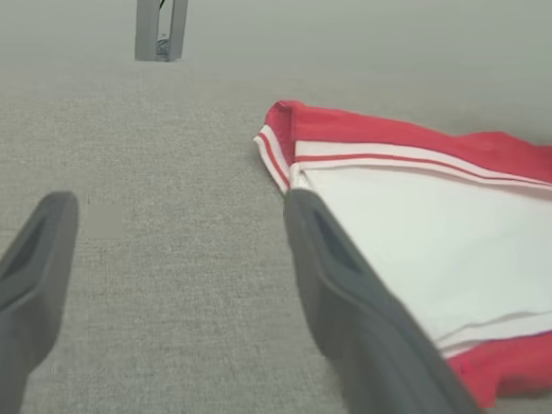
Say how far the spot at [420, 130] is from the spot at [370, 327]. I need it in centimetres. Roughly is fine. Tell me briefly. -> It's about 25 centimetres.
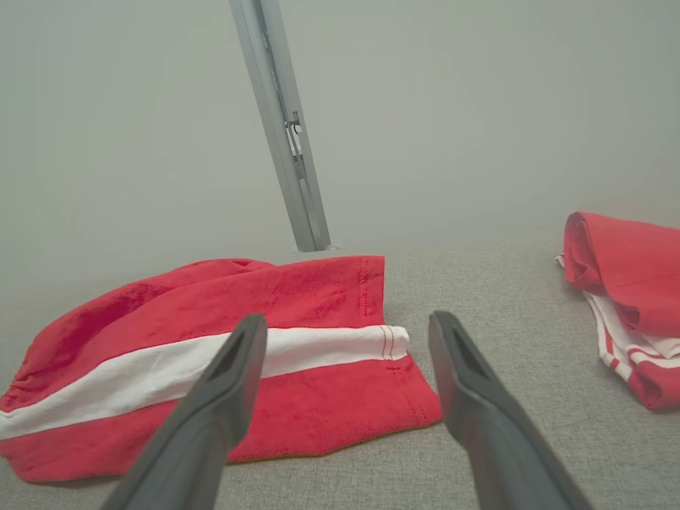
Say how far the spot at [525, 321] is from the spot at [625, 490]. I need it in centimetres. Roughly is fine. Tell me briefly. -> It's about 13 centimetres.
